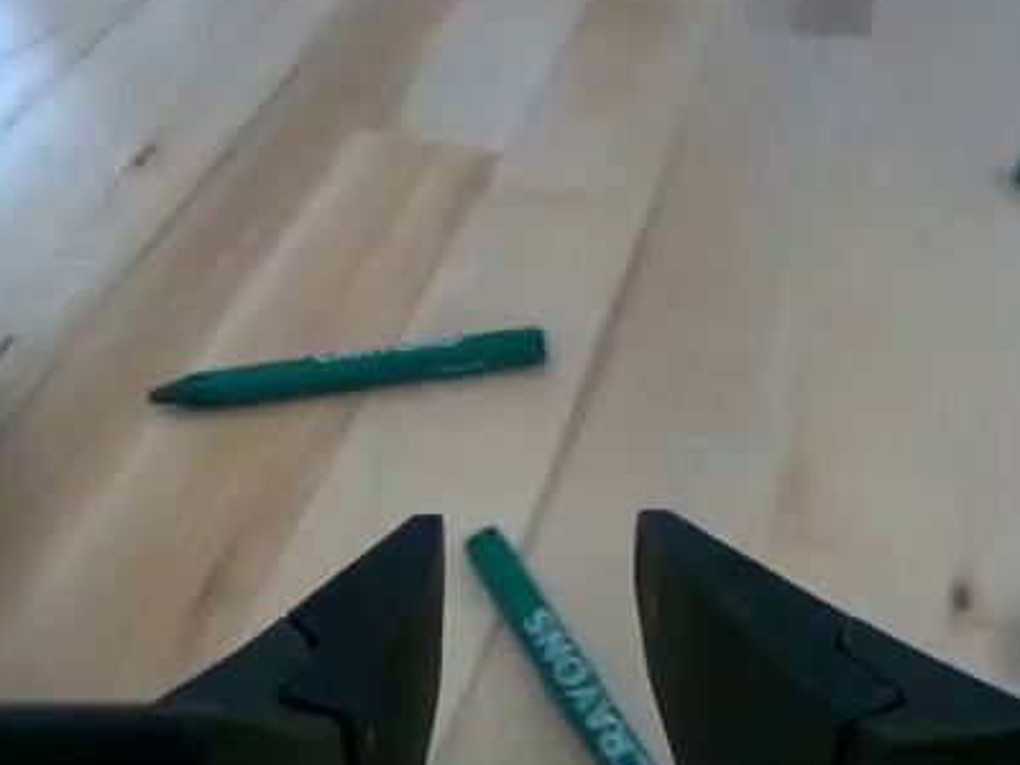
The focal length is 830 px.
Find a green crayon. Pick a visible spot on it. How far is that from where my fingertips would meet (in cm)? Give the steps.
Where the fingertips would meet: pixel (545, 555), depth ≈ 11.0 cm
Green crayon: pixel (448, 359), depth ≈ 18.4 cm
Ahead = object depth - fingertip depth = 18.4 - 11.0 = 7.4 cm
Right of the fingertips ≈ -1.4 cm
Down from the fingertips ≈ -3.0 cm
Total distance = √(ahead² + right² + down²) = √(7.4² + (-1.4)² + (-3.0)²) = 8.1 cm
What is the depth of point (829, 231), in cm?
20.4
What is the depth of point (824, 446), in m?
0.17
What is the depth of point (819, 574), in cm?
15.2
